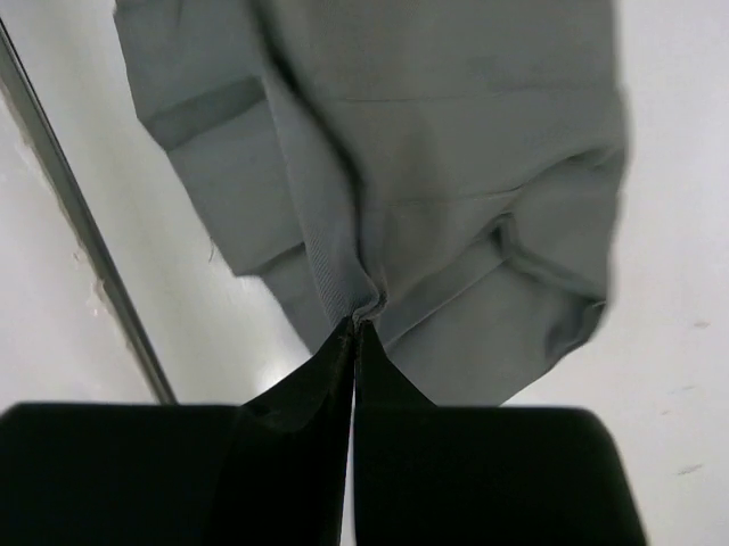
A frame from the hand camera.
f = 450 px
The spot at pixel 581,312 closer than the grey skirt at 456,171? nope
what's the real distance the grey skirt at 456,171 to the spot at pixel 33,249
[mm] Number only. 243
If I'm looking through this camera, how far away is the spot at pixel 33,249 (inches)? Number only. 10.0
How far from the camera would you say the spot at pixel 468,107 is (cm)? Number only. 22.7
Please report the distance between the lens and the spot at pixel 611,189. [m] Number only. 0.247
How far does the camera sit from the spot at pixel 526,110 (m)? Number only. 0.228
